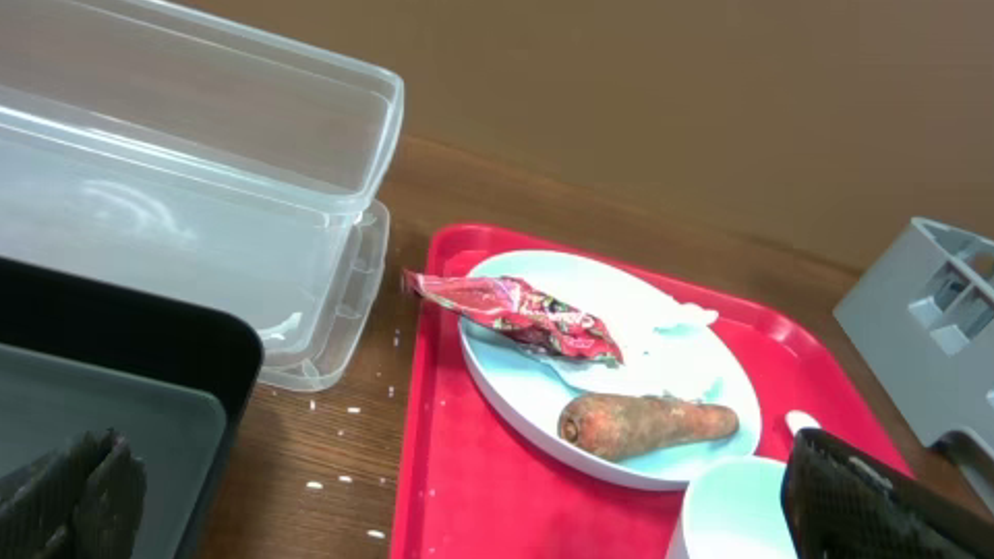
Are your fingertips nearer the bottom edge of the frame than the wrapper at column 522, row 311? yes
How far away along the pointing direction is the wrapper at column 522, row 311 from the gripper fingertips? around 24.3 centimetres
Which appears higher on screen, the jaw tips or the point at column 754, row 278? the point at column 754, row 278
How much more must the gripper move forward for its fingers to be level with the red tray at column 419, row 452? around 16.0 centimetres
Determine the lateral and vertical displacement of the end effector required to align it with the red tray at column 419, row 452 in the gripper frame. left 2.0 centimetres and down 15.7 centimetres
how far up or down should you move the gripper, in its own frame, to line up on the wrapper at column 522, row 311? down 13.4 centimetres
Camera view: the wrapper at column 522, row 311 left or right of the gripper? right
